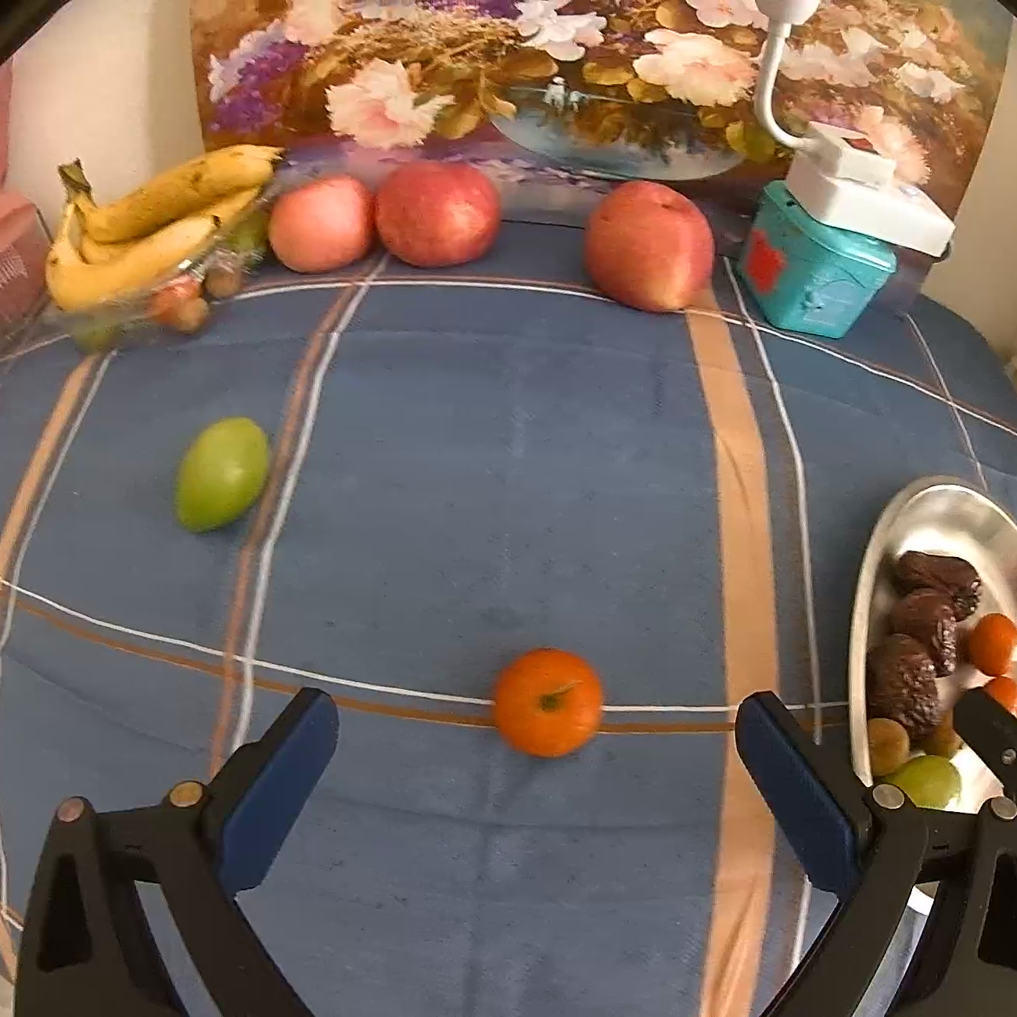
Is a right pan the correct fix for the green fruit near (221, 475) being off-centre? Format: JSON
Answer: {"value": "no"}
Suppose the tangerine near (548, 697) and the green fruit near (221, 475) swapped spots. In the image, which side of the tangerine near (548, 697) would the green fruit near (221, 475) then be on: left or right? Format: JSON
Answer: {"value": "right"}
